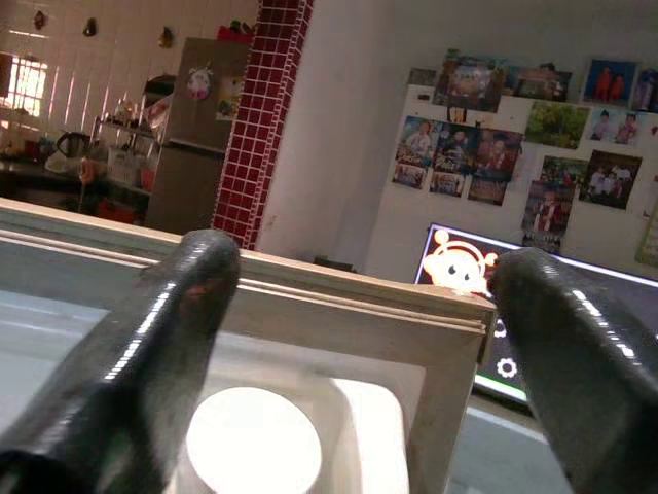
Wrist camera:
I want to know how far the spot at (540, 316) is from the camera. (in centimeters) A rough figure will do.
around 8 centimeters
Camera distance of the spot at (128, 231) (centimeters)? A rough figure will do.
around 16 centimeters
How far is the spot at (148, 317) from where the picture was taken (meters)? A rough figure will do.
around 0.06 meters
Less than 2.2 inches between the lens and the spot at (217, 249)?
no
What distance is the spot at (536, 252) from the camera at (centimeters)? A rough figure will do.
around 9 centimeters
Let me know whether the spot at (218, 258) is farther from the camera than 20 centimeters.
no
